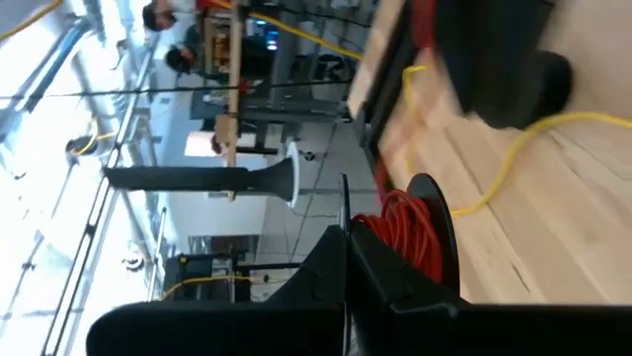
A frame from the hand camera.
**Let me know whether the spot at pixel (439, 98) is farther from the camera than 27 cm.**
Yes

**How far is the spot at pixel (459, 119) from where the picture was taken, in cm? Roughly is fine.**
38 cm, roughly.

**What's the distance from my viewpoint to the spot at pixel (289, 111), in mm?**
Somewhere near 2511 mm.

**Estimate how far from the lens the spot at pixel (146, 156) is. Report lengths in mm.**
About 4430 mm.

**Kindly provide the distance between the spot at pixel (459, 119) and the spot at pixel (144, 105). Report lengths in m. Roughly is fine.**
roughly 4.99 m

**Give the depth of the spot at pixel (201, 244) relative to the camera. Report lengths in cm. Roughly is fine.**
Its depth is about 474 cm.

